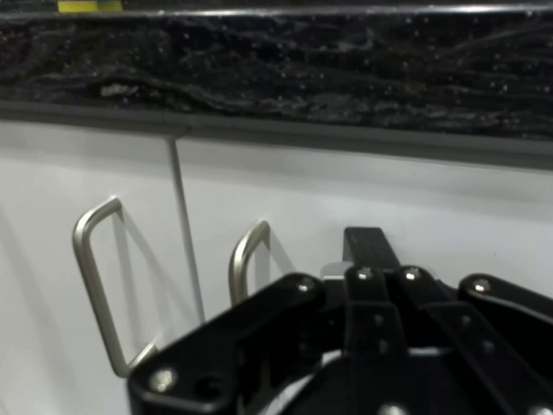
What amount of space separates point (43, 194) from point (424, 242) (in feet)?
0.666

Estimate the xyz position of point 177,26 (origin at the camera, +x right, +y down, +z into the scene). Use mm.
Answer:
(-36, -67, 156)

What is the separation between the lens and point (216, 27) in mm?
152

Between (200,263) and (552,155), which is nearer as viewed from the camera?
(552,155)

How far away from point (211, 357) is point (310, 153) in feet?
0.324

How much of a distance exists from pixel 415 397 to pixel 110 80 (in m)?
0.165

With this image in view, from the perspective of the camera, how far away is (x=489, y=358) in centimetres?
8.3

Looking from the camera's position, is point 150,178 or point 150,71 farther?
point 150,178

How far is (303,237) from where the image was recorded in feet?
0.611

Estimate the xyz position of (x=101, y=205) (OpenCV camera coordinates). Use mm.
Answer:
(-88, -1, 215)

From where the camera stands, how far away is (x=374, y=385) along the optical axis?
0.075m

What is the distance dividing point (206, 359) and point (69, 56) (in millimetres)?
147

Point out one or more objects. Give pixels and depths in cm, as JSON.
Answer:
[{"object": "door", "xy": [489, 221], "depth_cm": 15.6}]

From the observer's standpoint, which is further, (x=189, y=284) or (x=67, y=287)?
(x=67, y=287)

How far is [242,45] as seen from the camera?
0.151 m

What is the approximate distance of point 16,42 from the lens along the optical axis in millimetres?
184

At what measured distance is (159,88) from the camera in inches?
6.78

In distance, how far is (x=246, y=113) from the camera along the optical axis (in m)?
0.166
